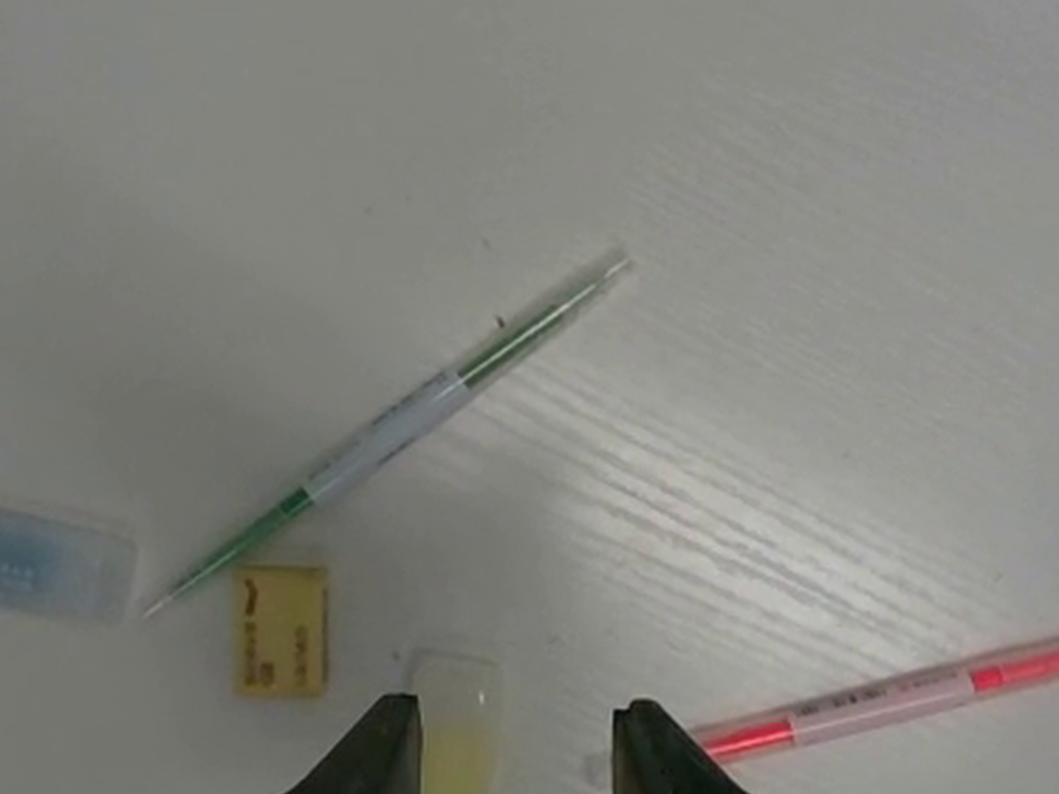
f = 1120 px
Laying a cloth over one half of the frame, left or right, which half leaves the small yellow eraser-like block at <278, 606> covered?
left
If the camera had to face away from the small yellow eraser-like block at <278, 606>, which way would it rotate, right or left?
right
